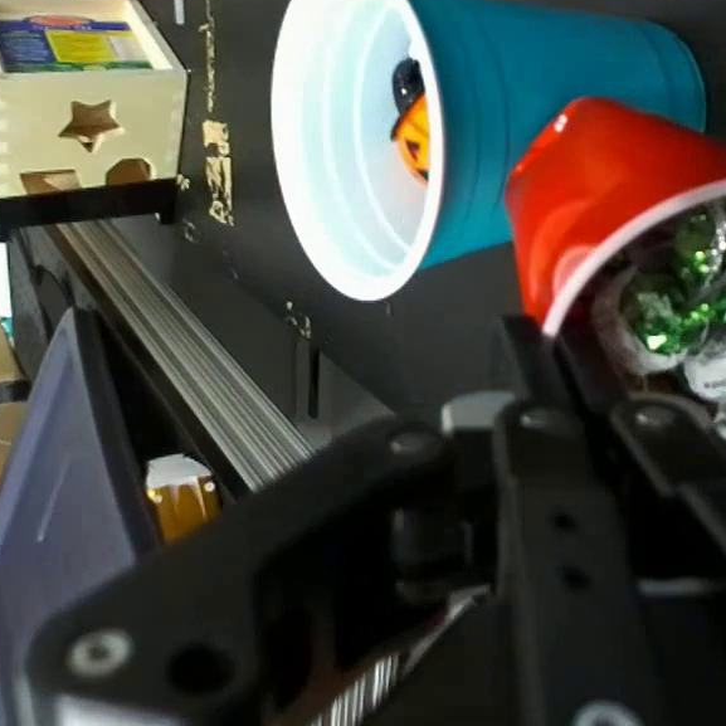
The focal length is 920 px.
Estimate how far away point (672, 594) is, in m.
0.10
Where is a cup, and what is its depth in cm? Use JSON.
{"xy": [511, 57], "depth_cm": 25.2}
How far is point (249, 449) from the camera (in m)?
0.58
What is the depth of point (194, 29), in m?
0.70
